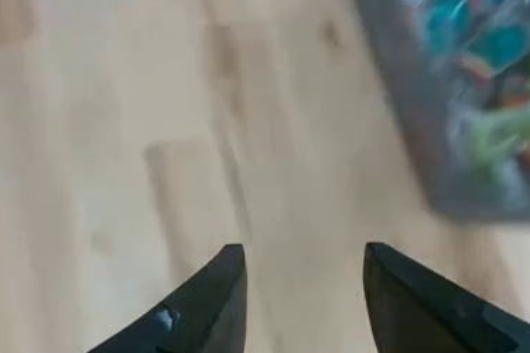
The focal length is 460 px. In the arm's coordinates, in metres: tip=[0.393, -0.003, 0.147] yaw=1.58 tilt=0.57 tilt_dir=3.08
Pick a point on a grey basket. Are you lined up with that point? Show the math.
Grey basket: at (502, 74)
Spot straight below the gripper: (281, 281)
Error right in the image ≈ 0.127 m
Error up in the image ≈ 0.116 m
Image right, in the arm's axes = (cos(yaw), sin(yaw)) = (cos(1.58), sin(1.58)) = (-0.009, 1.000)
Image up, in the arm's axes = (-sin(yaw), cos(yaw)) = (-1.000, -0.009)
Move = error right × image right + error up × image up = 0.127 × (-0.009, 1.000) + 0.116 × (-1.000, -0.009) = (-0.117, 0.126) m
New position = tip + move = (0.393, -0.003) + (-0.117, 0.126) = (0.276, 0.123) m
Distance to move = √((-0.117)² + 0.126²) = 0.172 m
Lined up (within 0.02 m)? 0.172 ≥ 0.02, so no
